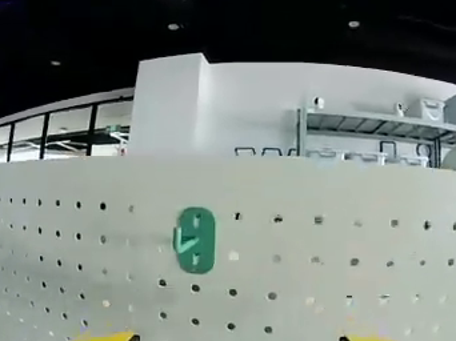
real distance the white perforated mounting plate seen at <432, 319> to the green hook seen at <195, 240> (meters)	0.182
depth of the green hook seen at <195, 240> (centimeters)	18.2
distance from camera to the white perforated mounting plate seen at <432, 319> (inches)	6.1
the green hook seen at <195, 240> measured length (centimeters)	4.4
